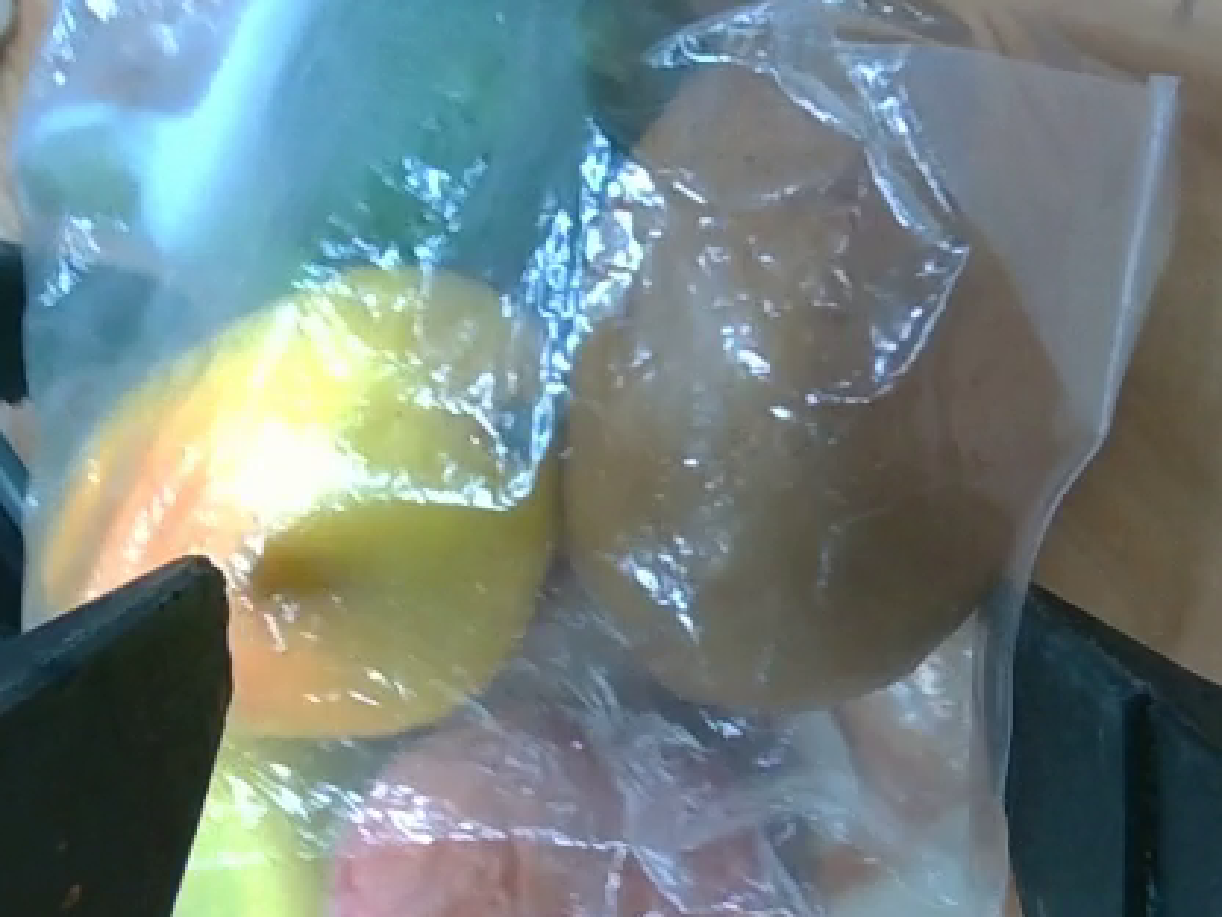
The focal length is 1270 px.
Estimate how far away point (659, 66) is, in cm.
13.7
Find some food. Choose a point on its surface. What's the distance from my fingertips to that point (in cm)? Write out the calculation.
Where the fingertips would meet: at (601, 593), depth ≈ 14.9 cm
Food: at (321, 459), depth ≈ 14.5 cm
Forward = object depth - fingertip depth = 14.5 - 14.9 = -0.4 cm
Right of the fingertips ≈ -3.2 cm
Down from the fingertips ≈ -1.6 cm
Total distance = √(forward² + right² + down²) = √((-0.4)² + (-3.2)² + (-1.6)²) = 3.6 cm
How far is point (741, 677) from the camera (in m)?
0.134
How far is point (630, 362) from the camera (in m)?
0.132
